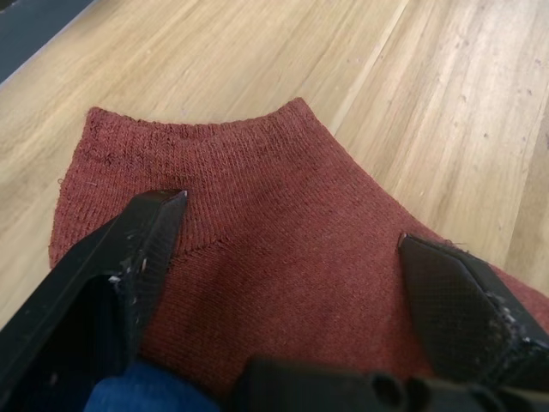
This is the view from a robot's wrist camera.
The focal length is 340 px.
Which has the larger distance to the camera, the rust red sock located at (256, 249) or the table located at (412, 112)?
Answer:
The table, I'd say.
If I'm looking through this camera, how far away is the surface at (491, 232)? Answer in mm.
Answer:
Maybe 116 millimeters.
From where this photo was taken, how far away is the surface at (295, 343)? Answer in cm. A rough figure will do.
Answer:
Roughly 8 centimeters from the viewpoint.
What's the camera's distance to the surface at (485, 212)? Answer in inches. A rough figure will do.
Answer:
Approximately 5 inches.
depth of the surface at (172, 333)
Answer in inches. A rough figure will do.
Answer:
3 inches from the camera.
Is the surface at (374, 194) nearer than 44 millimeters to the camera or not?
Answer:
nope
